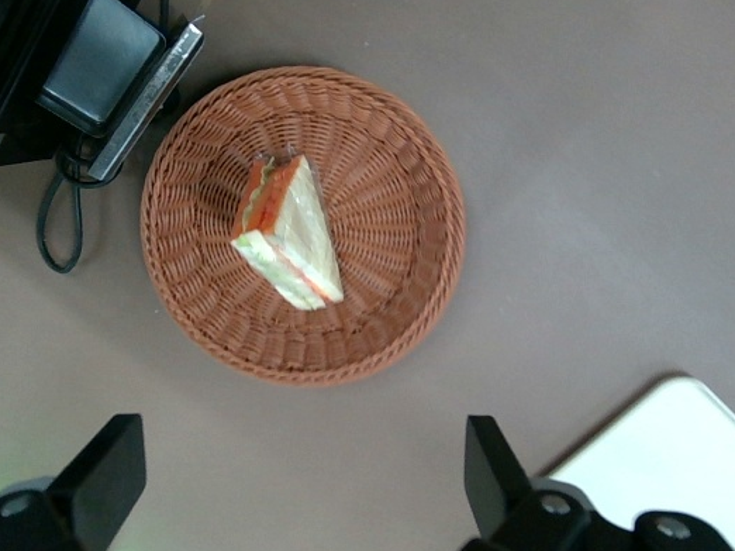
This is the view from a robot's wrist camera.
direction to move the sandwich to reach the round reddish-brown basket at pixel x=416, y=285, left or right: right
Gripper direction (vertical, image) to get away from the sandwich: down.
